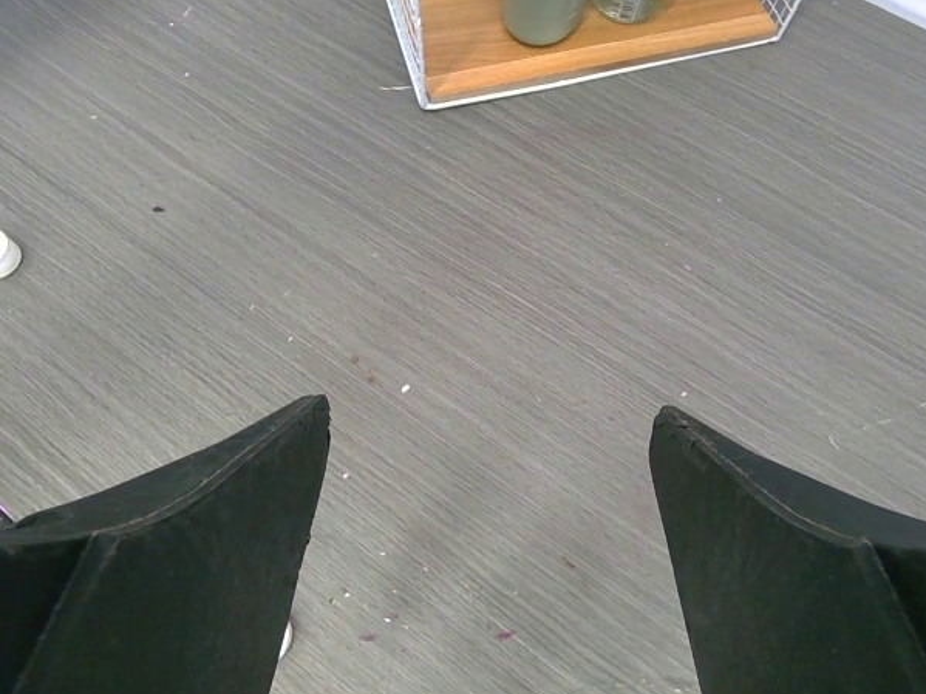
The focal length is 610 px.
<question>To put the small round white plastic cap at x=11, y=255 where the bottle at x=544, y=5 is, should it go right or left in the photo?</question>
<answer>Right.</answer>
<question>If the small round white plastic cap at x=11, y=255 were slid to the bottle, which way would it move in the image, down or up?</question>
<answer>Up.</answer>
